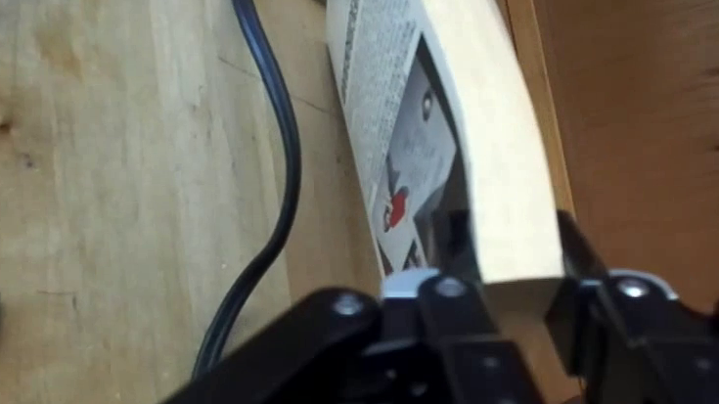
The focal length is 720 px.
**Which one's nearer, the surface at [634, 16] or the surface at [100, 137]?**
The surface at [100, 137]

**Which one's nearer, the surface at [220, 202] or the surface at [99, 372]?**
The surface at [99, 372]

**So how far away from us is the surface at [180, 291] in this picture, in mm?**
~224 mm

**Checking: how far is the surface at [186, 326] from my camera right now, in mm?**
~223 mm

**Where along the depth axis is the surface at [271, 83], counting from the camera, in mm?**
~225 mm

